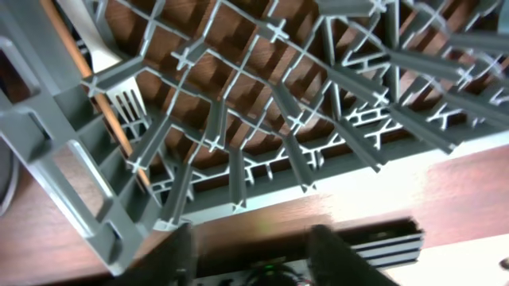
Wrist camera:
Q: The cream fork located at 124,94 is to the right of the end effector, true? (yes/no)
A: no
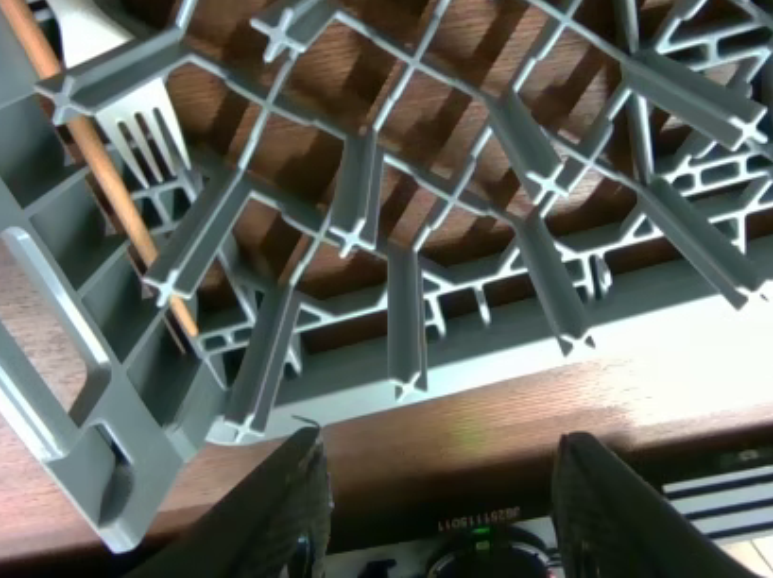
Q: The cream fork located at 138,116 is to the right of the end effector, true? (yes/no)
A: no
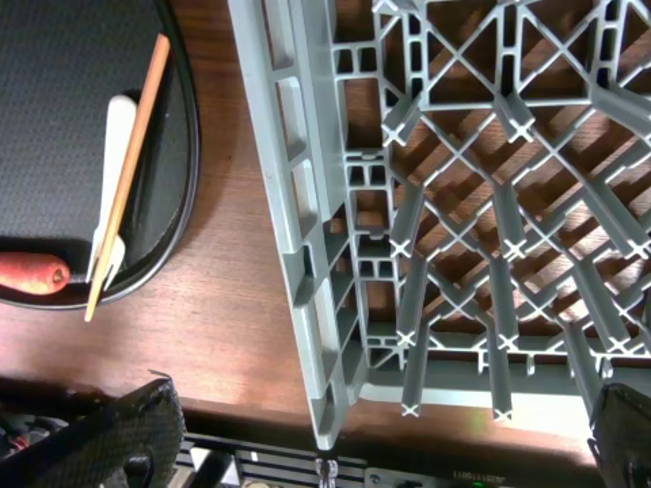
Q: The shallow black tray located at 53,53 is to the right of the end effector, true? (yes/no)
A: no
